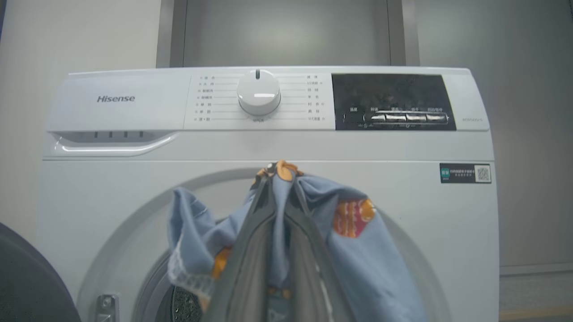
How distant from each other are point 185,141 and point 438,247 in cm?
33.5

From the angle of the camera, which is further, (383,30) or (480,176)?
(383,30)

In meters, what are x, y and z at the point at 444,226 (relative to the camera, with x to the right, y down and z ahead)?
(0.194, 0.087, 0.263)

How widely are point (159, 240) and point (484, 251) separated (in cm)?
40.6

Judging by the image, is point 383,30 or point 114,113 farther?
point 383,30

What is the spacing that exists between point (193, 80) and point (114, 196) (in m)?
0.174

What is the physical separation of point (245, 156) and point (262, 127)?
0.137 ft

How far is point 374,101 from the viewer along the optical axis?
0.286 meters

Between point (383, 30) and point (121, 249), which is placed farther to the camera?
point (383, 30)

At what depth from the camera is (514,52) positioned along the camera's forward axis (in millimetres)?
1025

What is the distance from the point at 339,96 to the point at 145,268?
33.0 cm

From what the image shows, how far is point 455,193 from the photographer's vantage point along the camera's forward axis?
0.878 feet

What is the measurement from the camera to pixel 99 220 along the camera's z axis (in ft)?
0.845

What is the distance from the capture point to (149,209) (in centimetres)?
26.8

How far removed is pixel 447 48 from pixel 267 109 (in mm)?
1202

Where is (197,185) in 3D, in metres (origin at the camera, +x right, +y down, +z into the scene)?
(-0.110, 0.038, 0.276)

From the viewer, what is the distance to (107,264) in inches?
10.38

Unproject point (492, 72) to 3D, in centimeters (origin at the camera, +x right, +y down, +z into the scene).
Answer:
(101.4, -40.8, 102.7)

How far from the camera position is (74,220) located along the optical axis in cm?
25.5

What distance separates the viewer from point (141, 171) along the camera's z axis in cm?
26.6

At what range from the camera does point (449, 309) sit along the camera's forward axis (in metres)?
0.256
